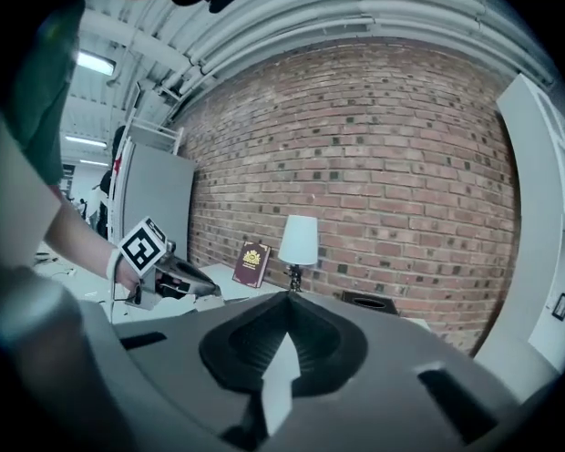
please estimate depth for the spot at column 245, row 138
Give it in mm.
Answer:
816 millimeters.
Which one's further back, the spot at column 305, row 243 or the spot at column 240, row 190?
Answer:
The spot at column 240, row 190.
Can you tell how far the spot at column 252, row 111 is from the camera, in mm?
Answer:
795 millimeters.
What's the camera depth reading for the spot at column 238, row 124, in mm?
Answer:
855 millimeters.
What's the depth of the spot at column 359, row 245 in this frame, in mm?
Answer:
532 millimeters.
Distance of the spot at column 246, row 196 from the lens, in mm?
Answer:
804 millimeters.
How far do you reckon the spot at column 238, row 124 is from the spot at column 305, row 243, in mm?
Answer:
983 millimeters.
